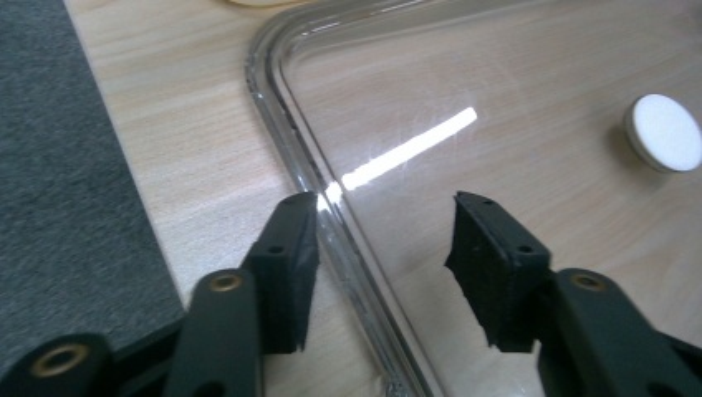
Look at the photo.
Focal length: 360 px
Taking 50 mm as the threshold, is the spot at column 386, row 381 beyond it from the camera? yes
Taking 40 mm as the threshold, is the spot at column 384, row 373 beyond it from the camera? yes
Taking 70 mm as the threshold, is the spot at column 393, row 363 beyond it from the camera? yes
